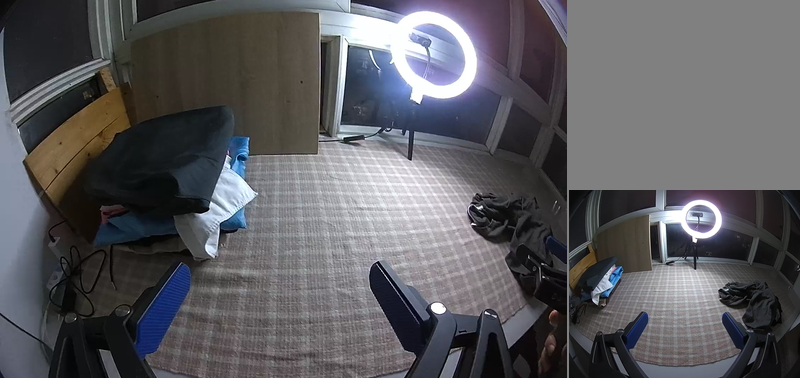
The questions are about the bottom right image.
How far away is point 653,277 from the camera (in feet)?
1.706

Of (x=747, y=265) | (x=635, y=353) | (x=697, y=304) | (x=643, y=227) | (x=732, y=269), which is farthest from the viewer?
(x=747, y=265)

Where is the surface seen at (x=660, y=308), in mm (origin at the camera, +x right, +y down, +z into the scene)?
(-98, 93, 356)

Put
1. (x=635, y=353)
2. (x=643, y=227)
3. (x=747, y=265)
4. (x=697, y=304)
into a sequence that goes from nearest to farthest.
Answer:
(x=635, y=353) → (x=697, y=304) → (x=643, y=227) → (x=747, y=265)

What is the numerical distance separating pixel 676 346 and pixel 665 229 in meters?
0.734

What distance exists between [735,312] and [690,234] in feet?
1.671

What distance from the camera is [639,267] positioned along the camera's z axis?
57.8 cm

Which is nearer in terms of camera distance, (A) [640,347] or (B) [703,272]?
(A) [640,347]

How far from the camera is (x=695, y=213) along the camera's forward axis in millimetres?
447

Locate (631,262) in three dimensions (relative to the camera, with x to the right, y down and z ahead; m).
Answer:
(-0.379, -0.175, 0.546)

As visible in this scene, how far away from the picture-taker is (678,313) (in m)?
0.346

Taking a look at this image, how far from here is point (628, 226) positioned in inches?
16.08

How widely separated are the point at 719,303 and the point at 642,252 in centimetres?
55.8

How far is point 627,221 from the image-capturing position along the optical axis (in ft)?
1.251

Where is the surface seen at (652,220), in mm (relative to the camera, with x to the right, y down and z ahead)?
(-223, -459, 468)

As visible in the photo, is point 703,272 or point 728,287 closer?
point 728,287

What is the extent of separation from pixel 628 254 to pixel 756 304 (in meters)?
0.812

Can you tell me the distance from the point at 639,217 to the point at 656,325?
24.38 inches

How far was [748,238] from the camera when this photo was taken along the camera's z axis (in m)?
0.616

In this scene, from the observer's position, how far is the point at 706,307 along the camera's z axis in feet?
1.231

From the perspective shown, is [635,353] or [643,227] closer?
[635,353]

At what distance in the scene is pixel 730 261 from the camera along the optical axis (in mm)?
761

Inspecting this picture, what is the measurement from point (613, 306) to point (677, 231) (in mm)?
671
